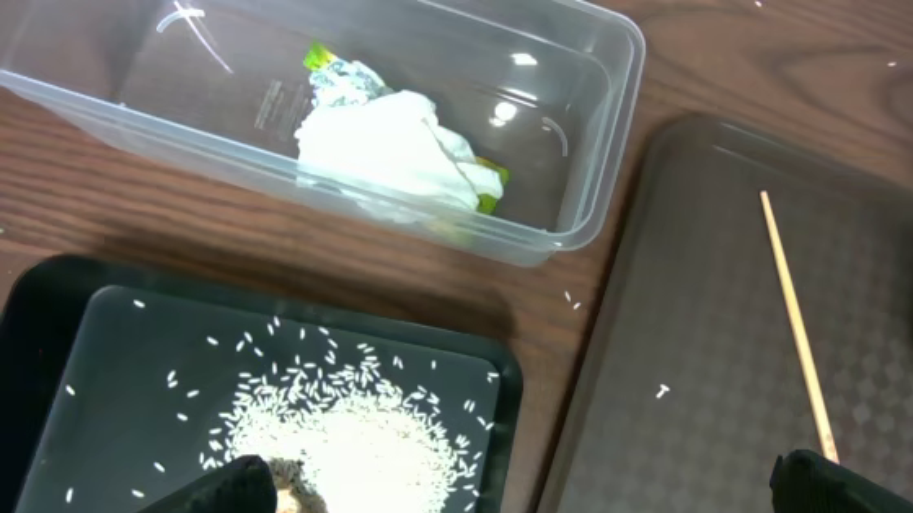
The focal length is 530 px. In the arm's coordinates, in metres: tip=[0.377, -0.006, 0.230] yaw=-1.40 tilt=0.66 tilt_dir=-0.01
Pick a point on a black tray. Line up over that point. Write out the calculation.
Black tray: at (92, 342)
Going straight down, the gripper lands at: (469, 421)
Error right in the image: about -0.222 m
Error up in the image: about 0.043 m
Image right, in the arm's axes = (cos(yaw), sin(yaw)) = (cos(-1.40), sin(-1.40)) = (0.170, -0.985)
Image up, in the arm's axes = (-sin(yaw), cos(yaw)) = (0.985, 0.170)
Move = error right * image right + error up * image up = -0.222 * (0.170, -0.985) + 0.043 * (0.985, 0.170) = (0.005, 0.226) m
Goal = tip + move = (0.377, -0.006) + (0.005, 0.226) = (0.382, 0.220) m
Distance to move = sqrt(0.005^2 + 0.226^2) = 0.226 m
Lined up before moving (within 0.02 m)? 0.226 >= 0.02, so no
